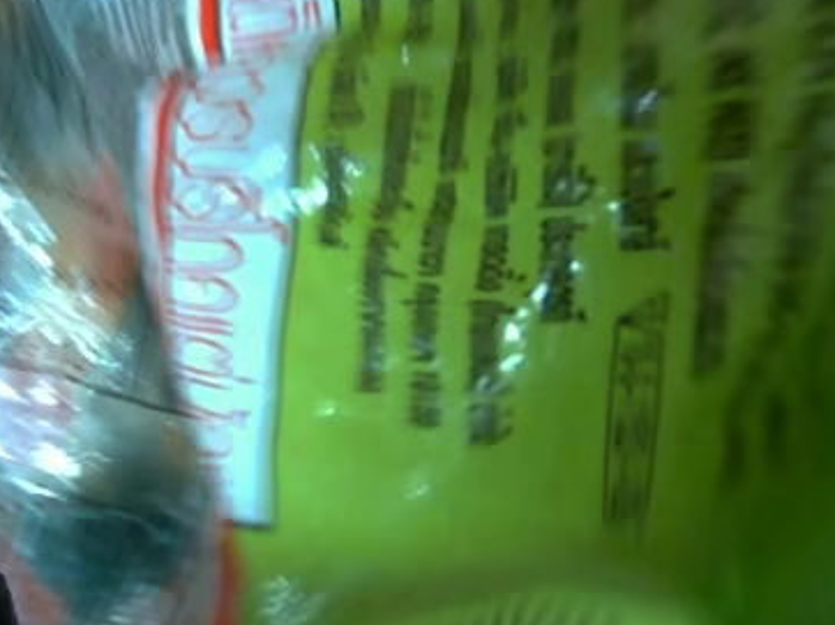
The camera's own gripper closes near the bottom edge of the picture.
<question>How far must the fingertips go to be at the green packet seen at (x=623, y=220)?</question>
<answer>58 mm</answer>
